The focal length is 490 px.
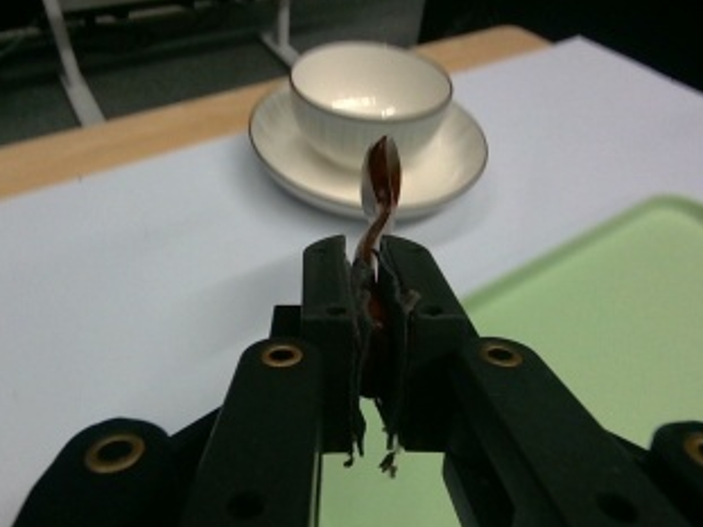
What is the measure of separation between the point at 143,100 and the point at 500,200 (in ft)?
4.971

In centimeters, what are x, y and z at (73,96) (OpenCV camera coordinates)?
(-87.4, -52.6, 147.6)

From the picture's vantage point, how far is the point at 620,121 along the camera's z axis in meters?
0.501

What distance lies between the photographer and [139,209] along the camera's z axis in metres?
0.334

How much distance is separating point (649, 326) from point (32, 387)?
1.168 feet

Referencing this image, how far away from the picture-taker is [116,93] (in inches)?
62.43

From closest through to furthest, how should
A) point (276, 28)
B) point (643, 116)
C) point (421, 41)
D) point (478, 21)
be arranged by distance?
point (643, 116), point (478, 21), point (421, 41), point (276, 28)

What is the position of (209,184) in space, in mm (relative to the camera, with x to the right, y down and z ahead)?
(-107, -59, 360)

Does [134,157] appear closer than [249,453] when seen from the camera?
No

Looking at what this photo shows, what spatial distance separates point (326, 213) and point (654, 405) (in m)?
0.228

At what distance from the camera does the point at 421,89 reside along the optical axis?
0.374 metres

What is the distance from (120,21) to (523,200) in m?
2.135

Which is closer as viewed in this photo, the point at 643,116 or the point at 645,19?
the point at 643,116

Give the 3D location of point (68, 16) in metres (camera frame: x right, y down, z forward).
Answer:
(-0.931, -0.812, 1.541)

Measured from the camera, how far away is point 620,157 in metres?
0.453

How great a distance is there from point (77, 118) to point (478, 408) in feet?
5.496

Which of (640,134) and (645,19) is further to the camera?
(645,19)

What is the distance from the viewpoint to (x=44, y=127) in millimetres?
1424

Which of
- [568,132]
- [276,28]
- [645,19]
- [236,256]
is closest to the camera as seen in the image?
[236,256]

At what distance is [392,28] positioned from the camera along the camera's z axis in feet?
7.167

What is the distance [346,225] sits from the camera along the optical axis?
34.8 cm

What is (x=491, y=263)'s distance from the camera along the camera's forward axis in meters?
0.340

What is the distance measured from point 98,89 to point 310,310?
6.014 feet
